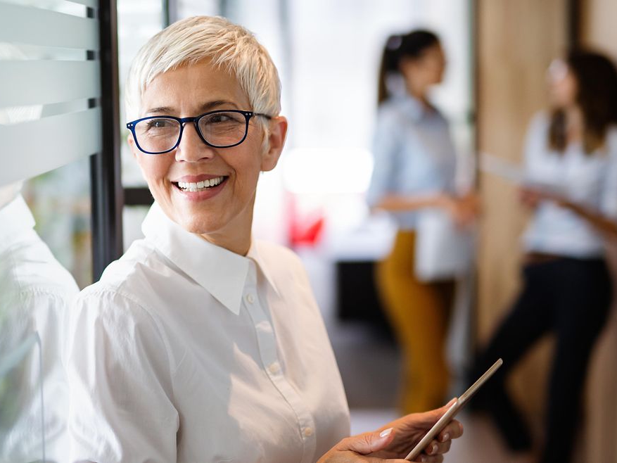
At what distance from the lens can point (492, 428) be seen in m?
3.63

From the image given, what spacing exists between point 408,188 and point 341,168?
3.24 m

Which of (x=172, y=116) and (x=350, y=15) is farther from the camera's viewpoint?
(x=350, y=15)

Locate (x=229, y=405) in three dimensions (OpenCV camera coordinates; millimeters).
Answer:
(-103, 229, 998)

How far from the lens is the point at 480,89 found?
3676mm

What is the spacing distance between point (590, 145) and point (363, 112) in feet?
11.3

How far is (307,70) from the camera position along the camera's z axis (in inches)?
239

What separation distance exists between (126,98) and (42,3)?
159 millimetres

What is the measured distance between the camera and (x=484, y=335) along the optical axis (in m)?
3.75

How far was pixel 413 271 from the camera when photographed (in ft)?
10.2

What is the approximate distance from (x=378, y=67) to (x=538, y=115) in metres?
0.97

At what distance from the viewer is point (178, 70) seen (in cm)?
97

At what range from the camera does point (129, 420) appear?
35.6 inches

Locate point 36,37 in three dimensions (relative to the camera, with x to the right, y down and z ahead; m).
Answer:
(-0.34, -0.24, 0.94)

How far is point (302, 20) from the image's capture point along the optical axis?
5.97 m

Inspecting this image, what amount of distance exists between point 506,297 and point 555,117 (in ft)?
3.31

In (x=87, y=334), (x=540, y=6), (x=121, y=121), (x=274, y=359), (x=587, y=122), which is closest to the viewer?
(x=87, y=334)

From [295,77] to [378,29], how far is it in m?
0.74

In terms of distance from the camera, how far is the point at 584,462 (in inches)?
128

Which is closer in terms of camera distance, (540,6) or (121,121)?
(121,121)

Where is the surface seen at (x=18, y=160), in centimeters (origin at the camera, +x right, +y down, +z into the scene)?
(-34, -8, 89)

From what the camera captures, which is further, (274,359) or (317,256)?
(317,256)

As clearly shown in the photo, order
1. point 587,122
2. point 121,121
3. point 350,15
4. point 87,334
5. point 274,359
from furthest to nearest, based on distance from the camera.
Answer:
point 350,15 > point 587,122 > point 121,121 > point 274,359 > point 87,334
